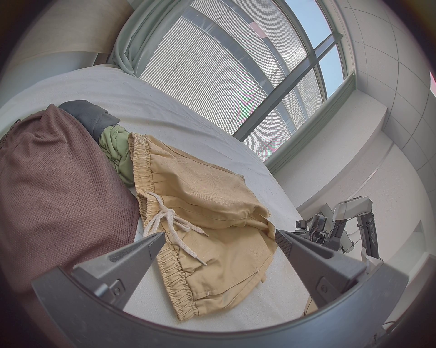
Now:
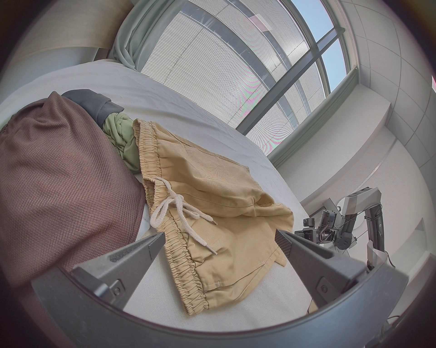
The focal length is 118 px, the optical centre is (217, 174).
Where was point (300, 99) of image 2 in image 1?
[298, 104]
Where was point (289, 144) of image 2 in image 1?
[286, 150]
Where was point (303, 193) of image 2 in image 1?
[300, 199]
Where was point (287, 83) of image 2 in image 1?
[284, 89]
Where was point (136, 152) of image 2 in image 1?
[130, 166]
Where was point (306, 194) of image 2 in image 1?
[303, 200]
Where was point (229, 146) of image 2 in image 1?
[224, 154]
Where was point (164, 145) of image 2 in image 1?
[157, 160]
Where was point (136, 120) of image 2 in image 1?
[131, 134]
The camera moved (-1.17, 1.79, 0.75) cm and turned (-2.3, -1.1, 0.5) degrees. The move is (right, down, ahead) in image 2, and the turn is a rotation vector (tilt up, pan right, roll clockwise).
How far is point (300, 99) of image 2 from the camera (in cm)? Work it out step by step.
In image 1: (298, 104)
Lens distortion: too large to triangulate
Depth ≈ 127.9 cm
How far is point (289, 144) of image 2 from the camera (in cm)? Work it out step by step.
In image 1: (286, 150)
Lens distortion: too large to triangulate
Depth ≈ 170.7 cm
